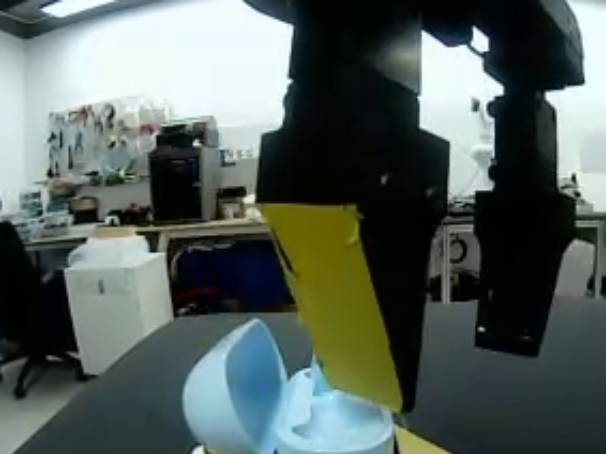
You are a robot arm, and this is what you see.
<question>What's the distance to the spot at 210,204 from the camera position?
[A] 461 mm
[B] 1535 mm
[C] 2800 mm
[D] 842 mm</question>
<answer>C</answer>
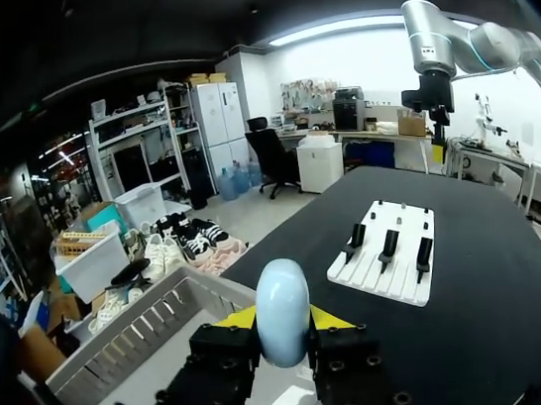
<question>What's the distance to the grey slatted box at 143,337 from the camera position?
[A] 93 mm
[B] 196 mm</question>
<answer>B</answer>
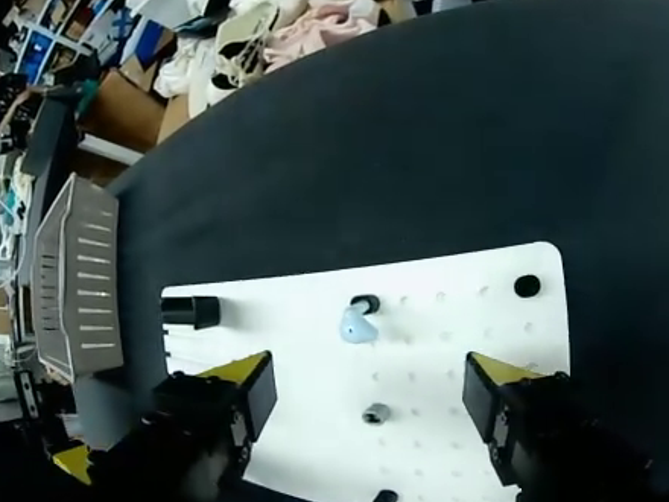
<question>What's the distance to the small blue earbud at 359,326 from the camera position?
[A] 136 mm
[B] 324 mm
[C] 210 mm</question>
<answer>A</answer>
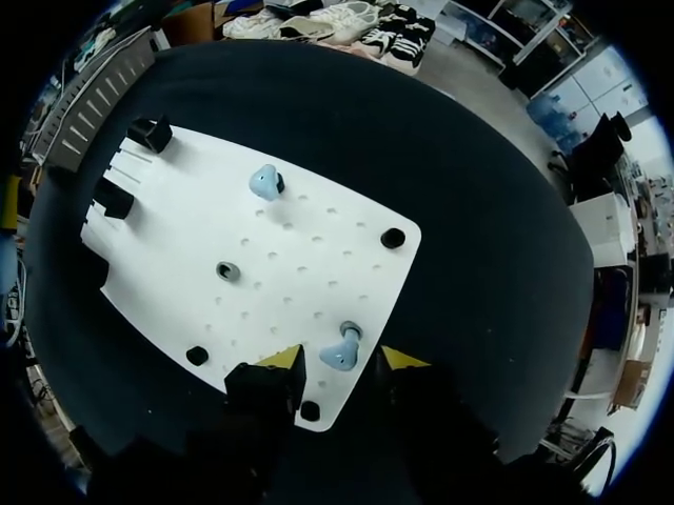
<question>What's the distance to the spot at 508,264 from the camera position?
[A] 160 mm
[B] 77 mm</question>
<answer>A</answer>
